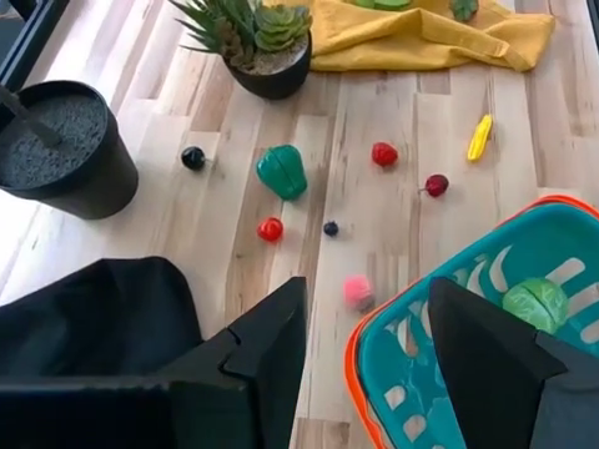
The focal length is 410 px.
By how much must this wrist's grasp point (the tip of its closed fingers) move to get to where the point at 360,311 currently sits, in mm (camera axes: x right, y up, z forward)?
(36, -61, 267)

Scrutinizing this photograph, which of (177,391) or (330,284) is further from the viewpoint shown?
(330,284)

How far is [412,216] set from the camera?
40.8 centimetres

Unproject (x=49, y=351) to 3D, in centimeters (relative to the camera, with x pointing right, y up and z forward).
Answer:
(-20.6, -10.5, 35.2)

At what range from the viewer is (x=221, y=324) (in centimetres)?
38.6

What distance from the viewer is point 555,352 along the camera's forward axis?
0.204ft

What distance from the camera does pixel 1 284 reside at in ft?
1.414

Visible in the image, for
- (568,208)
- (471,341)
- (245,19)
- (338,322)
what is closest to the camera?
(471,341)

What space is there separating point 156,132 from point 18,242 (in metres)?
0.185

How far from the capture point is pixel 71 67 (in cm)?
55.8

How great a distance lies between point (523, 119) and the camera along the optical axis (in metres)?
0.440

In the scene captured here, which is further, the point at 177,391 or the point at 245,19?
the point at 245,19

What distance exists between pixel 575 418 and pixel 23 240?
0.517m

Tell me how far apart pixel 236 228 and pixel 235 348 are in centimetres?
36.4

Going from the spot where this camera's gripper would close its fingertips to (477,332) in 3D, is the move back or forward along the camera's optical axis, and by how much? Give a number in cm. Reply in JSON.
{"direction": "back", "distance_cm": 3.4}

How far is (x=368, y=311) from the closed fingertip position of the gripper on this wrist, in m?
0.277

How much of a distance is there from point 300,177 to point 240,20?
0.171 meters

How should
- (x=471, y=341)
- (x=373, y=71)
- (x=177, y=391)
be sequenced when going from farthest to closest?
(x=373, y=71)
(x=471, y=341)
(x=177, y=391)

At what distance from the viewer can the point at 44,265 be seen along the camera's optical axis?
435 millimetres

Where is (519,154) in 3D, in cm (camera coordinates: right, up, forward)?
(24.2, 7.7, 42.2)

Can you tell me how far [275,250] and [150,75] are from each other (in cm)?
29.9

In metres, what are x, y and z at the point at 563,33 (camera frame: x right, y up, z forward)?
(0.339, 0.247, 0.487)

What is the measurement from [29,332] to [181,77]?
1.089 ft

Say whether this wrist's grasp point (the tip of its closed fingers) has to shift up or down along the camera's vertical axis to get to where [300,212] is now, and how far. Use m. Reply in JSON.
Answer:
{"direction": "up", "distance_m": 0.032}

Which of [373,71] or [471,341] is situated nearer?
[471,341]

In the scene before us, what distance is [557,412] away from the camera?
0.052 metres

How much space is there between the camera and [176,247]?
1.397ft
